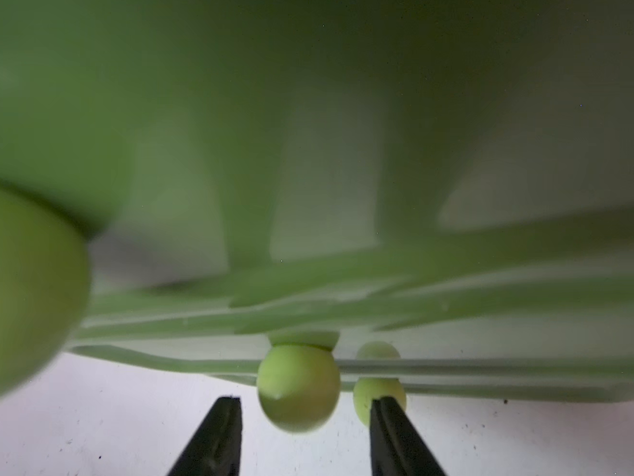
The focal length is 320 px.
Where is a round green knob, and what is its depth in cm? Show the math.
Location: (299, 373)
Endpoints: (257, 387), (339, 390)
Apparent size = √((339 − 257)² + (390 − 387)²) = 82 px
Physical size ≈ 2.5 cm
Distance from the camera = focal length × physical size / apparent size = 320 × 2.5 / 82 = 9.8 cm
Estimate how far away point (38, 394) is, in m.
0.366
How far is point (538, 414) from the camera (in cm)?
15.3
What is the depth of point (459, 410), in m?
0.169
